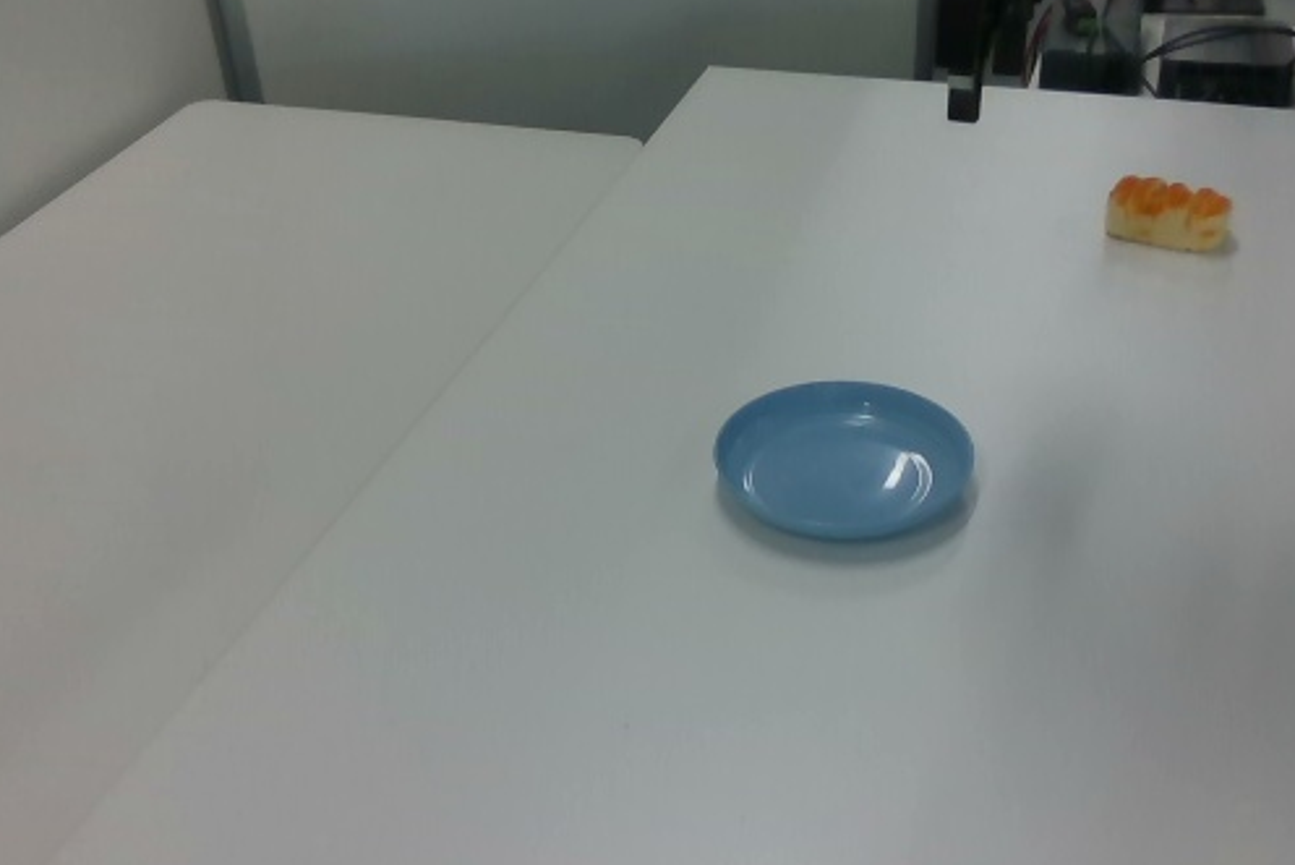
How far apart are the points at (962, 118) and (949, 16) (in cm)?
8.1
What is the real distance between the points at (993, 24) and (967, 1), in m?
0.04
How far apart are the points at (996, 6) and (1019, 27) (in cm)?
8.5
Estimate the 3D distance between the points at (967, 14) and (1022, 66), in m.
0.14
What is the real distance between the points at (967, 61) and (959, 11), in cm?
3.2
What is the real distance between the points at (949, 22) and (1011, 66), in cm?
13.5
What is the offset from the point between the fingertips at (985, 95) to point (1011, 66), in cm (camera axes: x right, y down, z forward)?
2.5, -2.7, 2.5
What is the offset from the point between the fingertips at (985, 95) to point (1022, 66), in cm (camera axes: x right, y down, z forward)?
3.2, -2.6, 2.1
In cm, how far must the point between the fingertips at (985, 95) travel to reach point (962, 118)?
4.9
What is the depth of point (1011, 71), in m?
1.17
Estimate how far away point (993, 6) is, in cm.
107.2
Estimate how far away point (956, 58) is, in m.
1.06
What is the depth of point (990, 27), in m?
1.07
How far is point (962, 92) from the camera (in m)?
1.09
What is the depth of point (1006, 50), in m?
1.16
